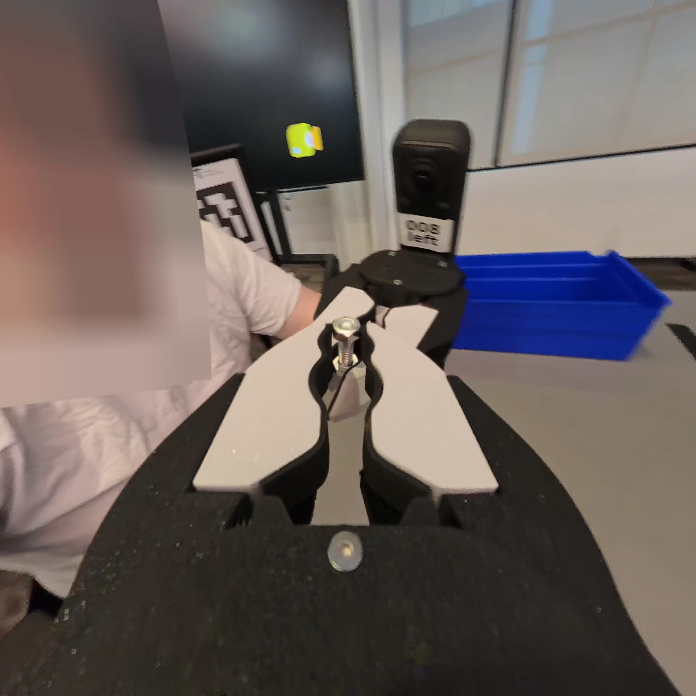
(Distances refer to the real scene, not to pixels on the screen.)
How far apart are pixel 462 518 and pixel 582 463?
0.365 meters

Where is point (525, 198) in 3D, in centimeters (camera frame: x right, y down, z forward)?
(142.5, -119.8, 234.0)

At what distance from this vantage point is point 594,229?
2.289m

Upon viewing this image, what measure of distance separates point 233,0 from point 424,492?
6.584ft

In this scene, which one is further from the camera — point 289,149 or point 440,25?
point 440,25

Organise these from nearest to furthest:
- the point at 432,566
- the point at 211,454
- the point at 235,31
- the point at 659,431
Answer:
the point at 432,566 < the point at 211,454 < the point at 659,431 < the point at 235,31

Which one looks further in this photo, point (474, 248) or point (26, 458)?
point (474, 248)

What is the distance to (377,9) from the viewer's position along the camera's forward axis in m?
2.057

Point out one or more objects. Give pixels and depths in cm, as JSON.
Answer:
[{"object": "nut", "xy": [344, 363], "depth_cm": 15.3}]

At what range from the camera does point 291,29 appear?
1.260 meters

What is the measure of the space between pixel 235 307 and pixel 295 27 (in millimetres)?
1547

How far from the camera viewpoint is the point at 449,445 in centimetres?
7.2

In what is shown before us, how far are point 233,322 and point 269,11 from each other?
1621 millimetres

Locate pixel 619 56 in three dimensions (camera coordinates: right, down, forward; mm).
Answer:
(1708, -1838, 1838)

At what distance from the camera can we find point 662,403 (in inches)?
14.49

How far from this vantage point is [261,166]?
5.344 ft

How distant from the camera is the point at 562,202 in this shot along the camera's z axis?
2275mm

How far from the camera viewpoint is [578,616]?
0.043 metres
